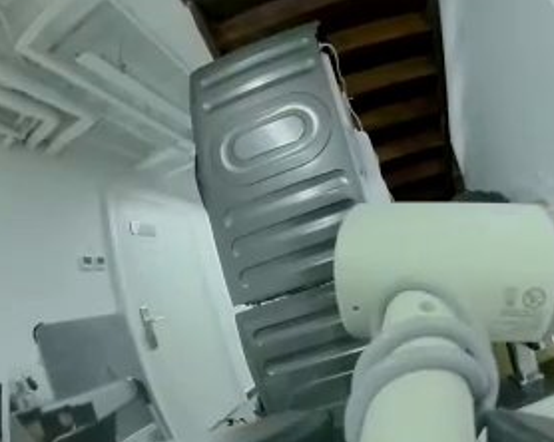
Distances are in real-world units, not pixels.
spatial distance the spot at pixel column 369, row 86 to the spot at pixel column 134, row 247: 2.139 metres
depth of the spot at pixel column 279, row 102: 0.967 metres
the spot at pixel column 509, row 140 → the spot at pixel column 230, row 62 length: 1.364 metres
